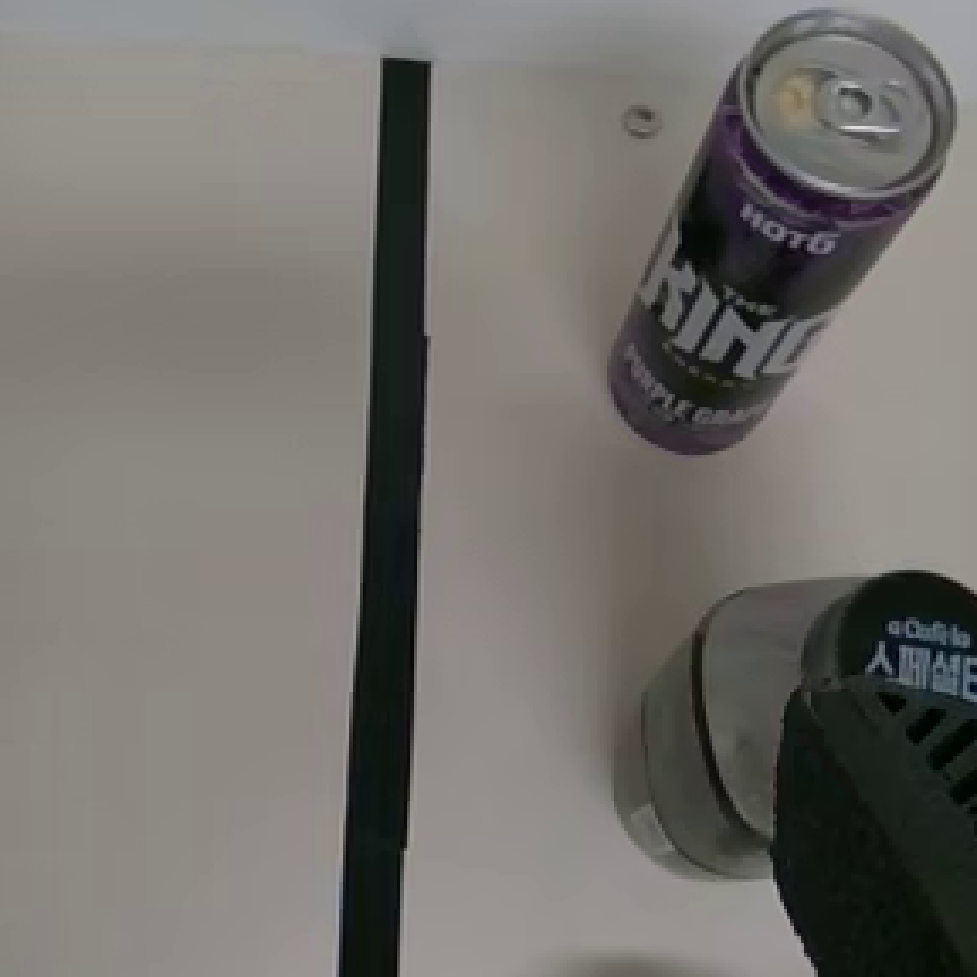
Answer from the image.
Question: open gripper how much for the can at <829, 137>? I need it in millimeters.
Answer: I'd estimate 53 millimeters.

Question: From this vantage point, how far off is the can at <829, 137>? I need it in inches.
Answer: 12.7 inches, roughly.

